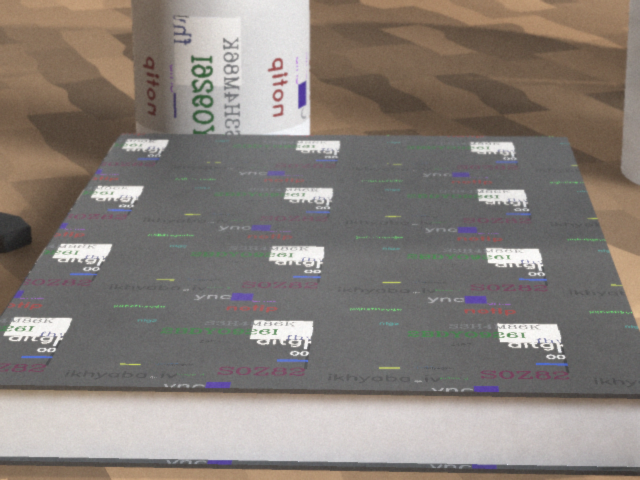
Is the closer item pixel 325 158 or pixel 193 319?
pixel 193 319

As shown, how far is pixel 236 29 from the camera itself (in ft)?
1.701

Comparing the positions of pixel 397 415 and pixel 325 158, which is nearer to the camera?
pixel 397 415

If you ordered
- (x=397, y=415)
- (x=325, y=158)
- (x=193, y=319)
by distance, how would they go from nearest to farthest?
(x=397, y=415) → (x=193, y=319) → (x=325, y=158)

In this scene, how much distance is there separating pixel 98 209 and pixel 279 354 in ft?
0.381

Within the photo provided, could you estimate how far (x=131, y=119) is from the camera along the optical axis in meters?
0.615

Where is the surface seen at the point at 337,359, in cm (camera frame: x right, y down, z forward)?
(0.4, 2.4, 34.2)

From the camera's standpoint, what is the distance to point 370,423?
13.04 inches

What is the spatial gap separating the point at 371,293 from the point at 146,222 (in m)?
0.079

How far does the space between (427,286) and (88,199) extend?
11.3cm

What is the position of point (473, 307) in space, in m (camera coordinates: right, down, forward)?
(0.034, 0.015, 0.371)

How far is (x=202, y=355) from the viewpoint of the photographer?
0.345 meters

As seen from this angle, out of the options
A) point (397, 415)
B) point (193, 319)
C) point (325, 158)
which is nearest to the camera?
point (397, 415)

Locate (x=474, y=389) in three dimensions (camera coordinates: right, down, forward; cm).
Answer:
(3.0, 2.9, 32.7)

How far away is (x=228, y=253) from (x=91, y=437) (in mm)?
85

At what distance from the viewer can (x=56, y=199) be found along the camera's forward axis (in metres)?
0.516

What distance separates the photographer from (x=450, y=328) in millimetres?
359

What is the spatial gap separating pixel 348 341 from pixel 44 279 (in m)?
0.081

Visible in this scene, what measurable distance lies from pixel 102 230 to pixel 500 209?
4.10 inches

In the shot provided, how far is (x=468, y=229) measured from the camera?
426 mm

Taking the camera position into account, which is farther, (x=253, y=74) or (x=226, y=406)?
(x=253, y=74)

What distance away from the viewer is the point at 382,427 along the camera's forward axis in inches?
13.05

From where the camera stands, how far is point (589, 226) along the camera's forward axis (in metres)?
0.428
